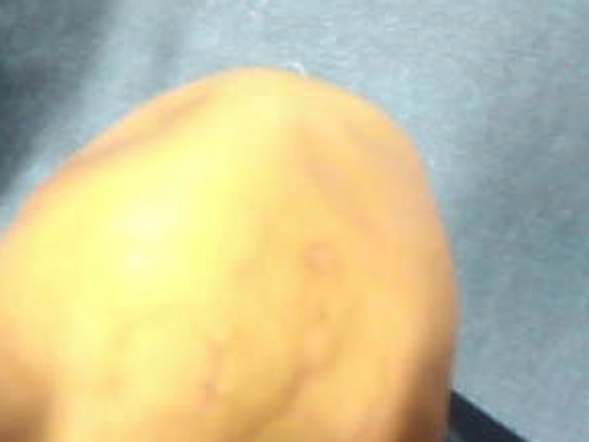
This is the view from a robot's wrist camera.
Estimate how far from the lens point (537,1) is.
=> About 38.4 cm
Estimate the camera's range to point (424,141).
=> About 36.8 cm
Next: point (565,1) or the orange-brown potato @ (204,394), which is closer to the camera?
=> The orange-brown potato @ (204,394)
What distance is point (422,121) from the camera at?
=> About 37.0 cm
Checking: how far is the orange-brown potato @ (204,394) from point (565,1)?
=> About 33.2 cm
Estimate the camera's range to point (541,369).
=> About 34.0 cm
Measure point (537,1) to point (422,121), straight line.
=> About 6.9 cm
